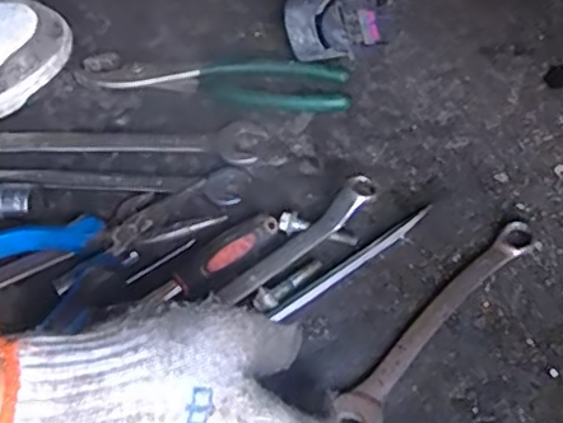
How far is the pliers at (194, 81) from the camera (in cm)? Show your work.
Edge pixels: (75, 72), (351, 100)
True size parallel to the image plane ≈ 19.7 cm
Size in pixels = √((351 − 75)² + (100 − 72)²) = 277 px
Focal length ≈ 740 px
Depth = focal length × true size ÷ size in pixels = 740 × 19.7 ÷ 277 = 52.6 cm
